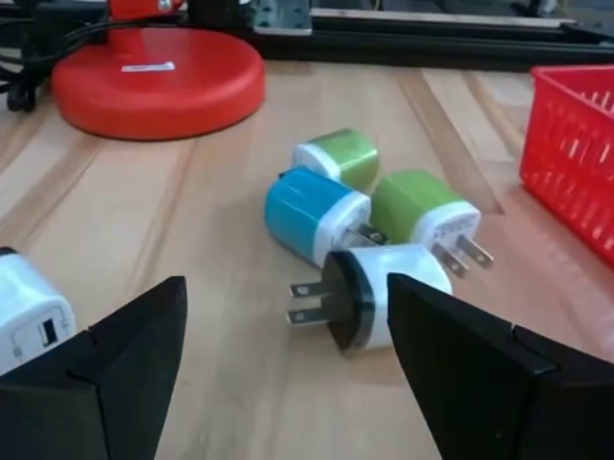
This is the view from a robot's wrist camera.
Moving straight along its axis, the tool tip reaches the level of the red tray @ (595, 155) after 7.8 centimetres.
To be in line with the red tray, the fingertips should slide 13.2 centimetres to the right.
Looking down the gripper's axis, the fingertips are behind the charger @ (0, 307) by 0.9 centimetres.
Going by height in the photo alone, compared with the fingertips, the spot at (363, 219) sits higher.
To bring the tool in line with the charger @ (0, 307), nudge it left.
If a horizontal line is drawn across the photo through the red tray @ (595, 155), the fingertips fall below it.
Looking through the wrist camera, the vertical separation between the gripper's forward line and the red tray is 2.3 centimetres up.
